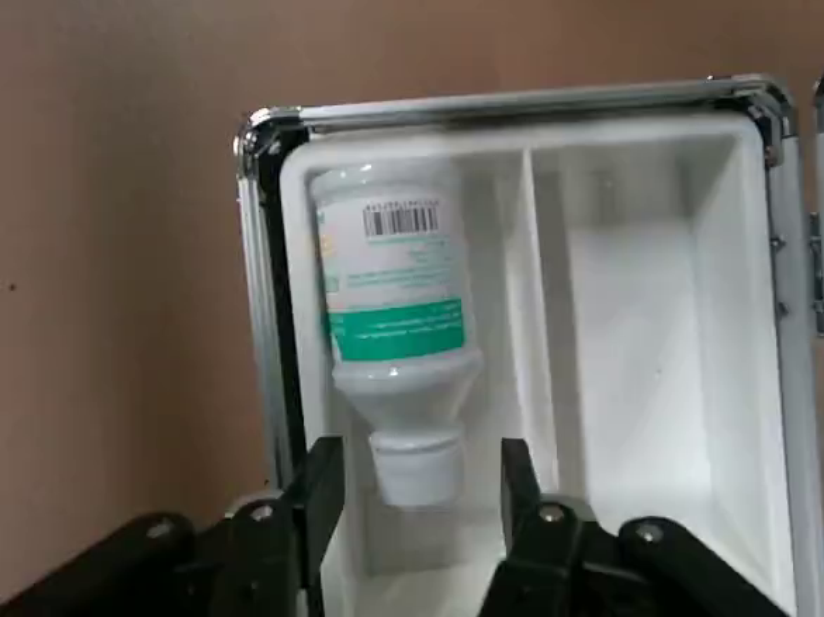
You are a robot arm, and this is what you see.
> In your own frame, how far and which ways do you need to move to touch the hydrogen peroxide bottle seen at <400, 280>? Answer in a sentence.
From the current fingertip position, the hydrogen peroxide bottle seen at <400, 280> is reached by moving 0.6 centimetres to the left, 5.3 centimetres up and 0.0 centimetres forward.
